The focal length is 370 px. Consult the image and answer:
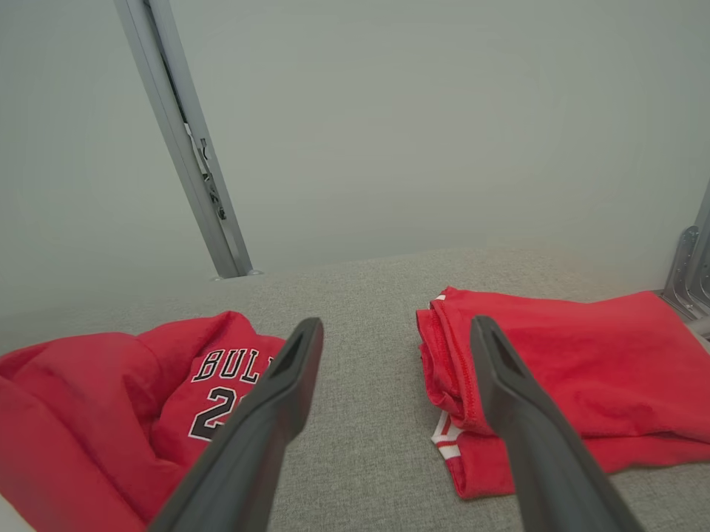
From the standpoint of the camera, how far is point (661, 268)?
0.765m

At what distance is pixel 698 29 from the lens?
56.7 cm

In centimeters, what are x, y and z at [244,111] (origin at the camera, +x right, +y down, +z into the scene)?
(-18.6, -25.9, 65.8)

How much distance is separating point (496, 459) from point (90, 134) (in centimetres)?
77.7

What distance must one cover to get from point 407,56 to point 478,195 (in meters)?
0.272

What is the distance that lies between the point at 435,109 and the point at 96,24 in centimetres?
53.6

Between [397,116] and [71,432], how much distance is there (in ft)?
2.015

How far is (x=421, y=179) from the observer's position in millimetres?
700

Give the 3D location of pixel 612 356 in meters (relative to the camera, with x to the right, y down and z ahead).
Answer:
(0.167, 0.059, 0.218)

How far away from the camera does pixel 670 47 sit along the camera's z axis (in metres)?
0.583

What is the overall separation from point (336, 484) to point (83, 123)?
728 millimetres

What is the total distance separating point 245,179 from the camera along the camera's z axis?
71.0cm

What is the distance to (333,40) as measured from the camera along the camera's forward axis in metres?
0.608

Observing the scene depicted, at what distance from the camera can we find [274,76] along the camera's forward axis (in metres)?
0.633

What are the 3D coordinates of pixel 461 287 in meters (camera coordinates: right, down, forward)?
(0.110, 0.022, 0.372)

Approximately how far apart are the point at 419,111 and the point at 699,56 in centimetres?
49.9

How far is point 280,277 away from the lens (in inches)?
18.04

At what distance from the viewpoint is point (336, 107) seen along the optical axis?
651 millimetres

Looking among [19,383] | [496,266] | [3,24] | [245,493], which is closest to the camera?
[245,493]

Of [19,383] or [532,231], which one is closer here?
[19,383]

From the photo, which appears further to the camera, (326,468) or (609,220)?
(609,220)

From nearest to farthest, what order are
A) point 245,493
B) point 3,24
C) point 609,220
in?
point 245,493 < point 3,24 < point 609,220

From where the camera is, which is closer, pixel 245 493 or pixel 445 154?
pixel 245 493
